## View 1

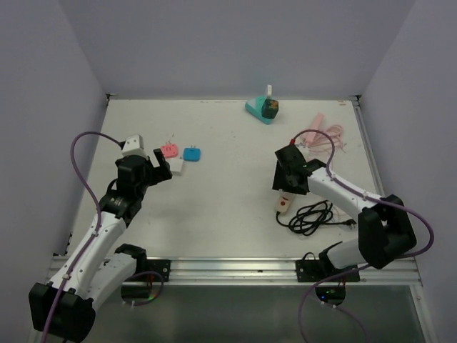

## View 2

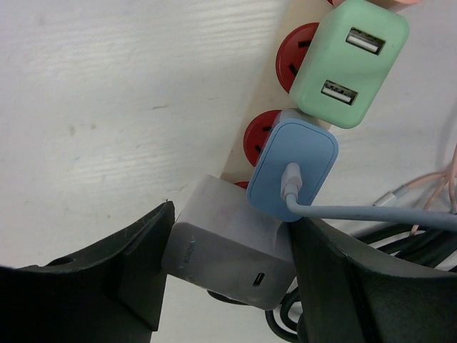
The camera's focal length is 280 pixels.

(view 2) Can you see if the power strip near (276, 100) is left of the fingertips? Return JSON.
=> {"answer": false}
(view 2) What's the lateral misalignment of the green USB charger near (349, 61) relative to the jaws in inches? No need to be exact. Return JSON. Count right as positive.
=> {"right_in": 2}
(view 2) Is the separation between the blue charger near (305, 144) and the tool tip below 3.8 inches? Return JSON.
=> {"answer": true}
